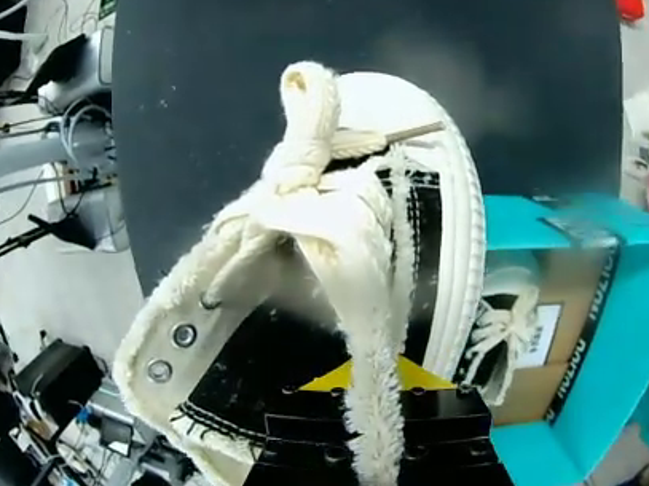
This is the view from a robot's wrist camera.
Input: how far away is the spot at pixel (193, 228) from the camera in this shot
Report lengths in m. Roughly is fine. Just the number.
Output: 0.42
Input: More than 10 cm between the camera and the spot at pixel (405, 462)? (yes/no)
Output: no
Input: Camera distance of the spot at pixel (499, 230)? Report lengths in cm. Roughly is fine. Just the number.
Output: 23
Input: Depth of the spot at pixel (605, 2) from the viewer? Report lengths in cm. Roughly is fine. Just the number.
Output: 22
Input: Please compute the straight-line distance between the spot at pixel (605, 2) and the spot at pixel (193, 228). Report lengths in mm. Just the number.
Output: 615
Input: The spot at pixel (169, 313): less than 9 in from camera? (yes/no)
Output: yes
